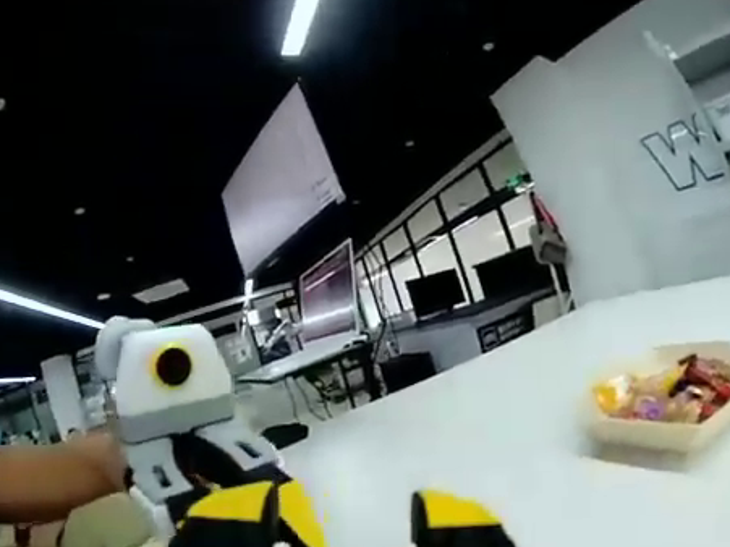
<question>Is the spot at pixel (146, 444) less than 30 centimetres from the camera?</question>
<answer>Yes.</answer>
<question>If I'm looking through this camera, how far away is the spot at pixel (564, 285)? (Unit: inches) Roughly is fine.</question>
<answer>96 inches.</answer>
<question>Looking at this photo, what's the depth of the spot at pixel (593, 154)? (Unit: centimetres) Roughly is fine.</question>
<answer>203 centimetres.</answer>
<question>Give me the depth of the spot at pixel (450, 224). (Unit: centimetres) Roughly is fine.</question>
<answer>440 centimetres.</answer>
